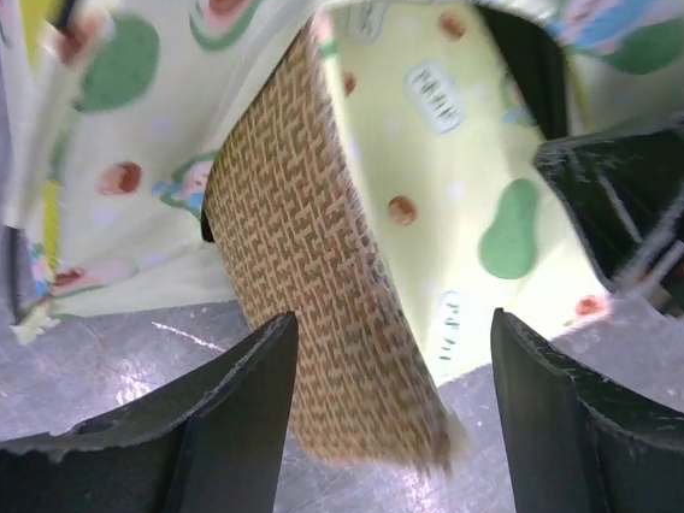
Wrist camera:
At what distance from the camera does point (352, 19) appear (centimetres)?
The estimated depth of point (352, 19) from the camera is 30.6 centimetres.
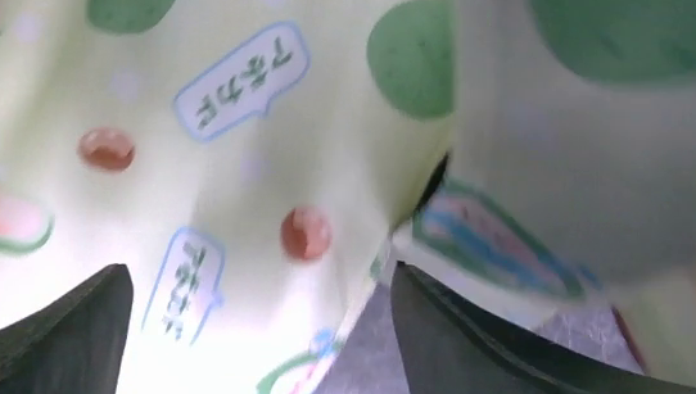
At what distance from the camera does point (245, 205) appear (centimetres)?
The estimated depth of point (245, 205) from the camera is 16.6 centimetres.
